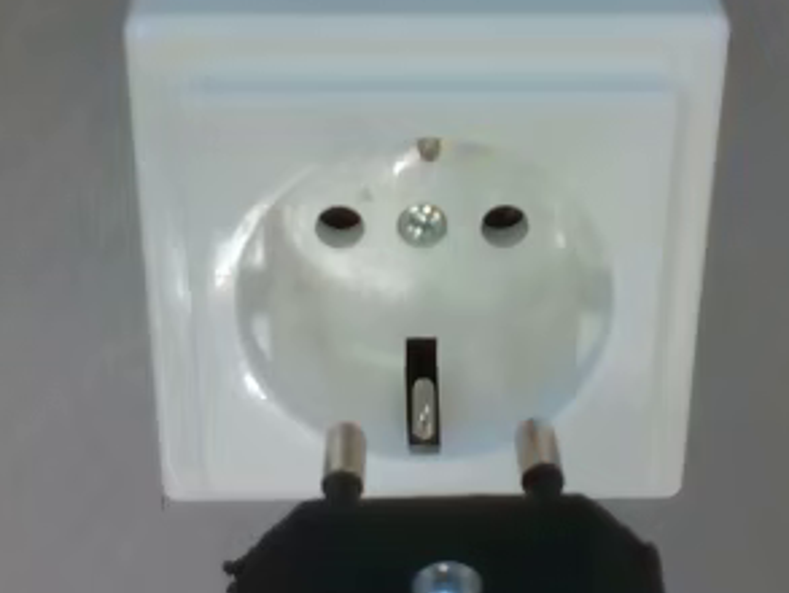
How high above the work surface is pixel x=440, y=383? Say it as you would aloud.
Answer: four centimetres
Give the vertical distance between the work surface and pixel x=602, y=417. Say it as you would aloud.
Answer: five centimetres
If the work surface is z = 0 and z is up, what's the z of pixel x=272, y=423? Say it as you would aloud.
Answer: five centimetres
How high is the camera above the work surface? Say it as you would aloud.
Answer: twenty centimetres
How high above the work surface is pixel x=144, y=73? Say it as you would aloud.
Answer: five centimetres
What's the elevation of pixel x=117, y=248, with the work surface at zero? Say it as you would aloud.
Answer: zero centimetres
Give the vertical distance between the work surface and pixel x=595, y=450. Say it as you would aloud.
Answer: five centimetres
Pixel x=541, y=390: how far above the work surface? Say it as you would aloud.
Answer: five centimetres
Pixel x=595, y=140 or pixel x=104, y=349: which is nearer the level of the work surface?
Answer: pixel x=104, y=349
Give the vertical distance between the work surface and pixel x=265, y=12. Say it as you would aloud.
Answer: five centimetres
